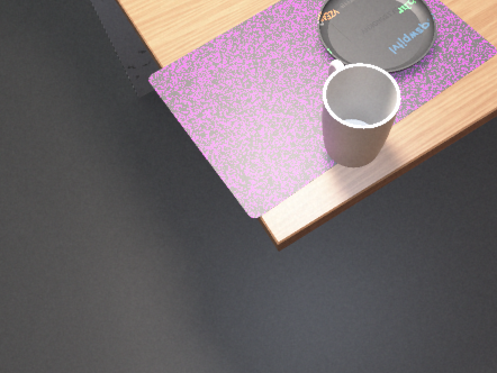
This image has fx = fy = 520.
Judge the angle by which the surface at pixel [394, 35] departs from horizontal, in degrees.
0°.
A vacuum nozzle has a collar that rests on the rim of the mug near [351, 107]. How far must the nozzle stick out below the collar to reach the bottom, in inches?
3.7 inches.
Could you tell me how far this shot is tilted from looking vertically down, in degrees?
24°.
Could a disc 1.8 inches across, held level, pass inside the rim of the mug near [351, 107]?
Yes.
